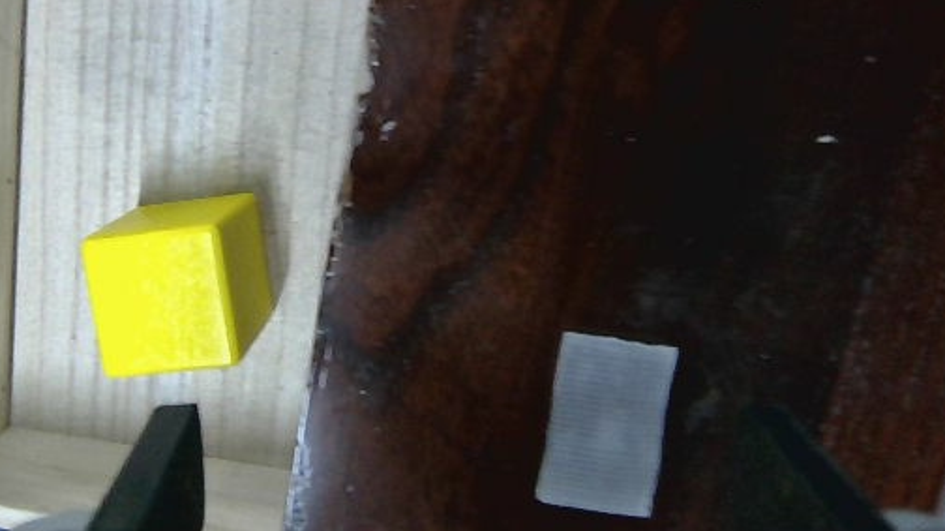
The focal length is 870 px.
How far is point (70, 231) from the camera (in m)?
0.337
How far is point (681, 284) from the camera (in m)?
0.202
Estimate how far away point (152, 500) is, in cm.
11.8
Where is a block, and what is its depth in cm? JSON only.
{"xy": [175, 271], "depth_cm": 28.3}
